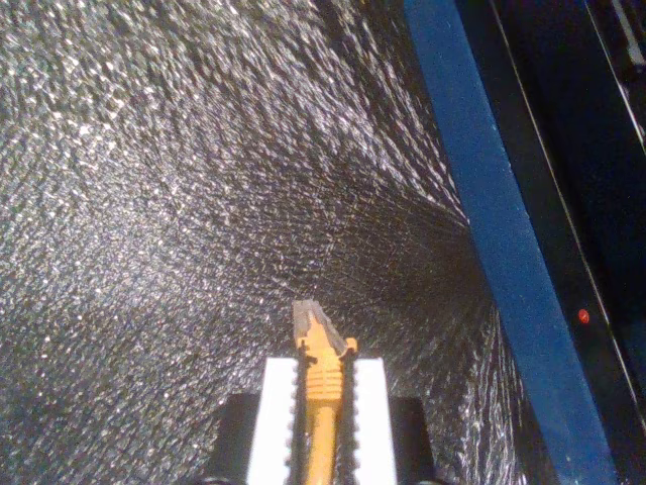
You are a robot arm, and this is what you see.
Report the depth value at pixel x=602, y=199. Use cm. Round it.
roughly 43 cm
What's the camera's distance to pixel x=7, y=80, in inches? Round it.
roughly 15 in
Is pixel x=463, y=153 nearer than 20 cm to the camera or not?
no
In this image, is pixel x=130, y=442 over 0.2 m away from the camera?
yes
